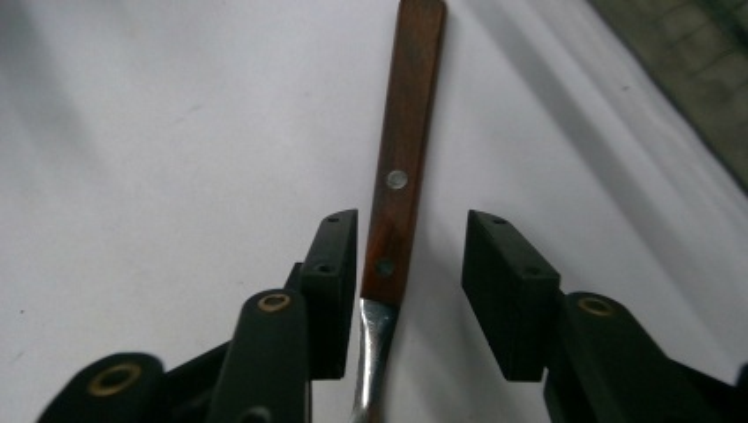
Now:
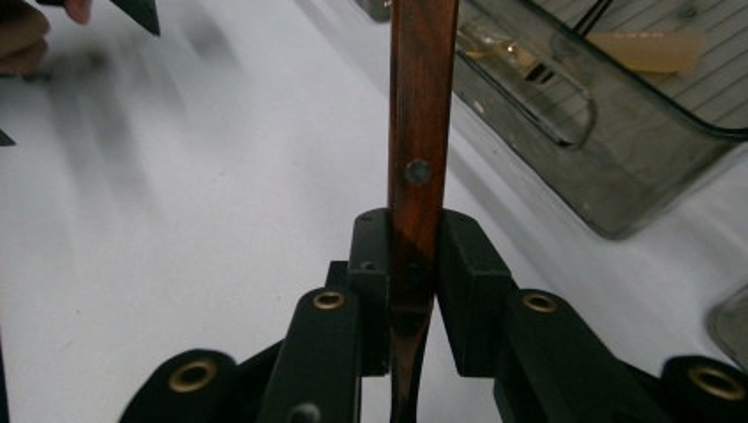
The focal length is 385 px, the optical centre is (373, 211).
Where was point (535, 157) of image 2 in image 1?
[706, 108]
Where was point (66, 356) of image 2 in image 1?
[20, 372]
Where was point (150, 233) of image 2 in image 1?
[104, 201]
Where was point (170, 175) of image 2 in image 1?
[117, 109]
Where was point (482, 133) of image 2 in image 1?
[606, 53]
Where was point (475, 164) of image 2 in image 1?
[592, 109]
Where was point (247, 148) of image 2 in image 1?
[230, 68]
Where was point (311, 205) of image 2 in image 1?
[336, 167]
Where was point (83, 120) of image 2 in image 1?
out of view
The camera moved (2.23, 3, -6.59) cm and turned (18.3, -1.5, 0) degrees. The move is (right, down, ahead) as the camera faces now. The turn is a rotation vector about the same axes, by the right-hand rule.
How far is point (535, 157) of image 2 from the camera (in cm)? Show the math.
In image 1: (706, 108)
Lens distortion: small
Without the rotation = (706, 108) rotated by (-18.3, 1.5, 0) degrees = (713, 232)
Disparity in x = 713 - 535 = 178 px
Pixels from centre = 713 - 373 = 340 px
Depth = (focal length · move right - pixels from centre · move ahead) / disparity = (385 · 2.23 - 340 · (-6.59)) / 178 = (858.55 - (-2240.6)) / 178 = 3099.15 / 178 = 17.4 cm
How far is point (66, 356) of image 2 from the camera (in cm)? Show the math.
In image 1: (20, 372)
Lens distortion: small
Without the rotation = (20, 372) rotated by (-18.3, 1.5, 0) degrees = (-35, 538)
Disparity in y = 538 - 356 = 182 px
Pixels from centre = 538 - 211 = 327 px
Depth = (focal length · move down - pixels from centre · move ahead) / disparity = (385 · 3 - 327 · (-6.59)) / 182 = (1155 - (-2154.93)) / 182 = 3309.93 / 182 = 18.2 cm
